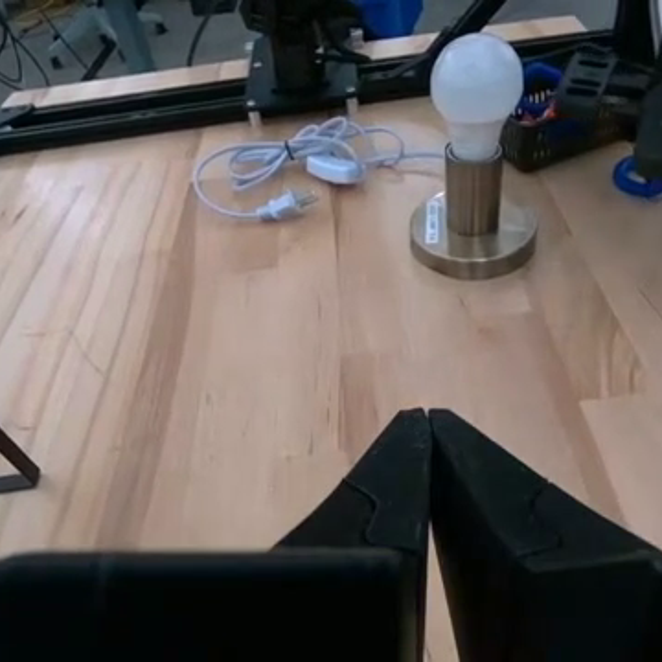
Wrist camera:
Comparing the black basket and the white bulb, the more distant object is the black basket.
Width-wise, the white bulb comes in at 5.4cm.
Measured in 3D, the distance from the white bulb at pixel (477, 76) to the black basket at pixel (543, 144) is 17.2cm.
